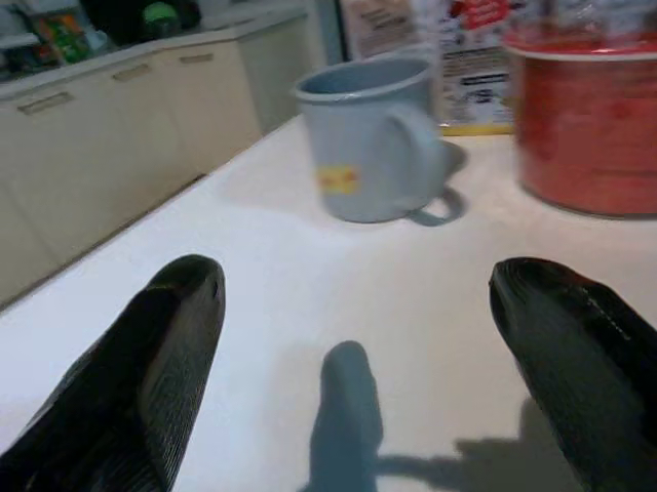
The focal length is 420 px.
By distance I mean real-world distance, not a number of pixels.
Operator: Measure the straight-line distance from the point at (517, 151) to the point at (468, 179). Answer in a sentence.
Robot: It's about 36 millimetres.
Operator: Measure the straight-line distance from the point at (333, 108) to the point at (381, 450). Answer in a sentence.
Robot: It's about 157 millimetres.
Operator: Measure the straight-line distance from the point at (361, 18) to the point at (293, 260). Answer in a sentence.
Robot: It's about 202 millimetres.
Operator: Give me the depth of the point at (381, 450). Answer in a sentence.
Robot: It's about 133 millimetres away.
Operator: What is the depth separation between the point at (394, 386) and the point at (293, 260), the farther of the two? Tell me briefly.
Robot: Roughly 83 millimetres farther from the camera.
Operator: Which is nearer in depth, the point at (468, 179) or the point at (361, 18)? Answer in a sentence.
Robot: The point at (468, 179) is closest.
